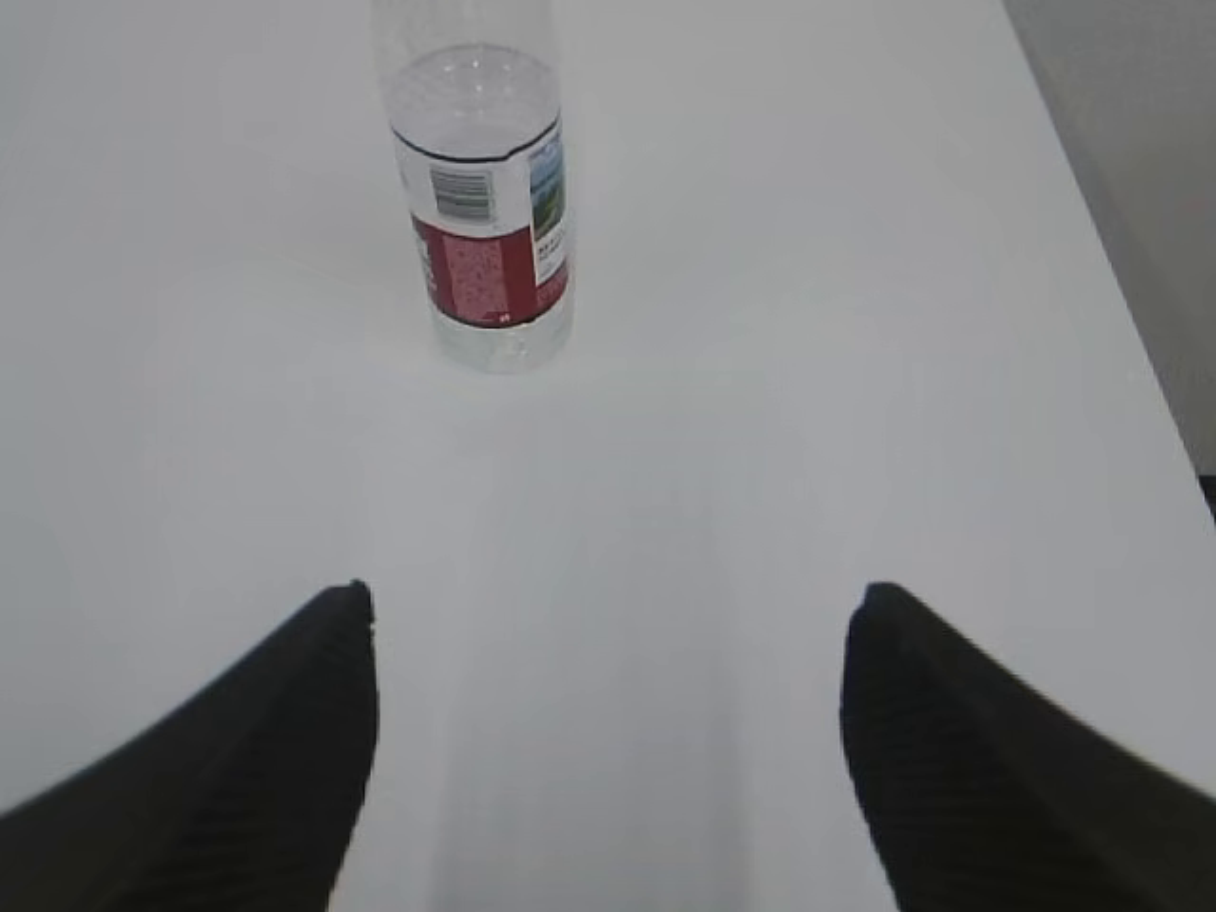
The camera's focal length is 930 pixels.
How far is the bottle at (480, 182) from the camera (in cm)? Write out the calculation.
True size ≈ 5.5 cm
Edges: (407, 189), (562, 175)
Apparent size = sqrt((562 - 407)^2 + (189 - 175)^2) = 156 px
Distance = focal length * true size / apparent size = 930 * 5.5 / 156 = 32.8 cm
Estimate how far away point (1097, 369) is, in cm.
41.3
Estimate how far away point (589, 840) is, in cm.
29.9
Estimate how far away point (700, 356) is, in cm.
41.1
